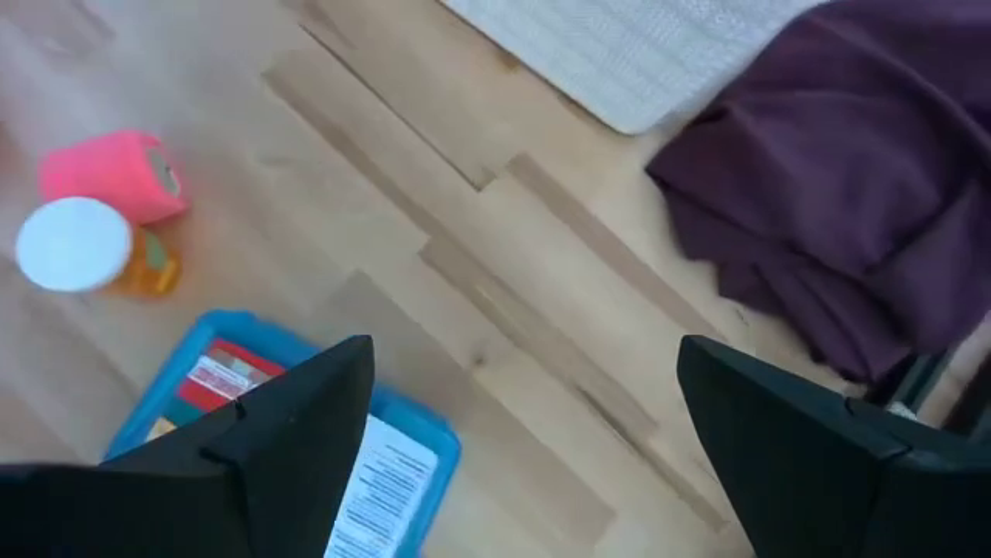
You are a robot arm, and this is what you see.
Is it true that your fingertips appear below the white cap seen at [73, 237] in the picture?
yes
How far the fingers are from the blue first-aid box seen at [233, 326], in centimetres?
20.5 centimetres
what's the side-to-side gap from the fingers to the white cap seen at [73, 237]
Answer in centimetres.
20.6 centimetres to the left
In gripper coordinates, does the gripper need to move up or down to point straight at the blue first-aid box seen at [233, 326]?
down
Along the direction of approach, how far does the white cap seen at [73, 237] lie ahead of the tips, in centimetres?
12.6 centimetres
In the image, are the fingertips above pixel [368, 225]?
no
